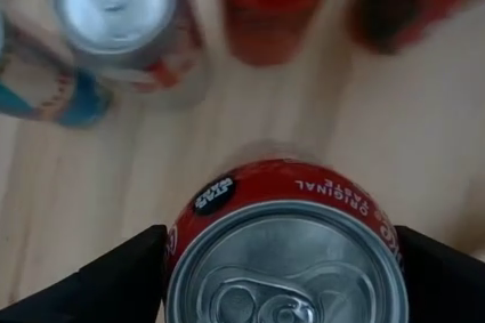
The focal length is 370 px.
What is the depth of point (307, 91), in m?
0.275
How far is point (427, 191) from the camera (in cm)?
27.8
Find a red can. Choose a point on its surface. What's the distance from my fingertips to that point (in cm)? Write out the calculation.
Where the fingertips would meet: pixel (278, 246), depth ≈ 11.0 cm
Red can: pixel (284, 280), depth ≈ 8.1 cm
Forward = object depth − fingertip depth = 8.1 − 11.0 = -2.9 cm
Right of the fingertips ≈ -0.1 cm
Down from the fingertips ≈ 0.3 cm
Straight-line distance = √(forward² + right² + down²) = √((-2.9)² + (-0.1)² + 0.3²) = 2.9 cm
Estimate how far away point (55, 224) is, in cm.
27.8
